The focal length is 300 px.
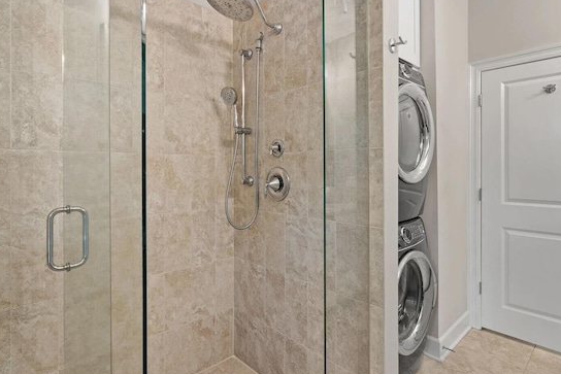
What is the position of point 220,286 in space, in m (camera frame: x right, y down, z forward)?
(-0.36, 0.59, 1.81)

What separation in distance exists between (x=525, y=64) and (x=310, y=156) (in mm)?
1881

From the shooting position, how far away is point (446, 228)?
2.08m

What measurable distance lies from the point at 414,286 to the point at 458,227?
0.71m

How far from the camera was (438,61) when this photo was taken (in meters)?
1.99

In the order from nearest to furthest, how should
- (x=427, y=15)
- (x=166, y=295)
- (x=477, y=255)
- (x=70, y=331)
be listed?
1. (x=70, y=331)
2. (x=166, y=295)
3. (x=427, y=15)
4. (x=477, y=255)

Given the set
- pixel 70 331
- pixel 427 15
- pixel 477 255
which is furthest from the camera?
pixel 477 255

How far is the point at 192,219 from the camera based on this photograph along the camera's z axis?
1.66 meters

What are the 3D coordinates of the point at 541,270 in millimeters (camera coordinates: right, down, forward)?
(1746, 557, 2140)

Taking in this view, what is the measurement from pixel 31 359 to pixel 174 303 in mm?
610

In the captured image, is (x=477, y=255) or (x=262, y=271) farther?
(x=477, y=255)

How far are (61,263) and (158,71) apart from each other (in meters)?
0.97

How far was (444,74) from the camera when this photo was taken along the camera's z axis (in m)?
2.06

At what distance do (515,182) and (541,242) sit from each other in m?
0.42

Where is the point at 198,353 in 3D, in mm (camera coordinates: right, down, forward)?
(-465, 938, 1721)

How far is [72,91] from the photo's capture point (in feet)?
3.20

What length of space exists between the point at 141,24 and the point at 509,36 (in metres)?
2.53

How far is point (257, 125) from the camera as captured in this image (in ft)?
5.48

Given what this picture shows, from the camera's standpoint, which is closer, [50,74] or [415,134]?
[50,74]

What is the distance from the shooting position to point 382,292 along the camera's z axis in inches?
48.5

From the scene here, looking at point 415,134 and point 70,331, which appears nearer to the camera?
point 70,331

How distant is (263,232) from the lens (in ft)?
5.50

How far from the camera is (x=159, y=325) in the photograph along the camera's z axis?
155 cm
